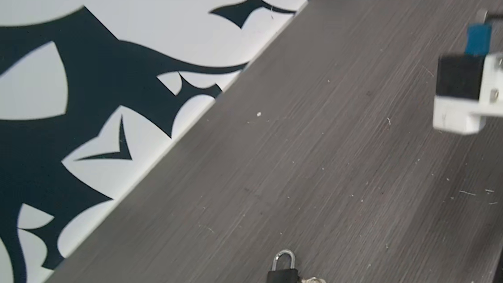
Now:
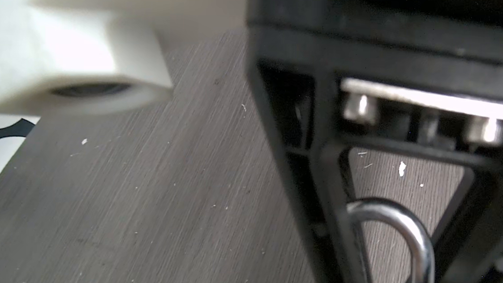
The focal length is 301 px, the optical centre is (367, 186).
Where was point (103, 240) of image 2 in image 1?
[263, 195]
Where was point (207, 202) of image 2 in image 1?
[347, 191]
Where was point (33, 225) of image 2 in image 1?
[215, 167]
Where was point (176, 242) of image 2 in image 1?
[317, 214]
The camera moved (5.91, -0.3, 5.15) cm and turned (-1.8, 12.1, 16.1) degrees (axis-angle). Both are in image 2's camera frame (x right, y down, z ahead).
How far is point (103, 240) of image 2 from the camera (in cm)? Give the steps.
Match in image 1: (263, 195)
Lens distortion: small
Without the rotation = (263, 195) rotated by (1.8, -12.1, -16.1) degrees = (192, 227)
Shift in x = 192 − 103 = 89 px
Pixels from centre = 192 − 367 = -175 px
Depth = (focal length × move right − pixels from centre × move ahead) / shift = (301 × 5.91 − (-175) × 5.15) / 89 = (1778.91 − (-901.25)) / 89 = 2680.16 / 89 = 30.1 cm
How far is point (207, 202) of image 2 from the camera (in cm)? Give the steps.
Match in image 1: (347, 191)
Lens distortion: small
Without the rotation = (347, 191) rotated by (1.8, -12.1, -16.1) degrees = (283, 196)
Shift in x = 283 − 207 = 76 px
Pixels from centre = 283 − 367 = -84 px
Depth = (focal length × move right − pixels from centre × move ahead) / shift = (301 × 5.91 − (-84) × 5.15) / 76 = (1778.91 − (-432.6)) / 76 = 2211.51 / 76 = 29.1 cm
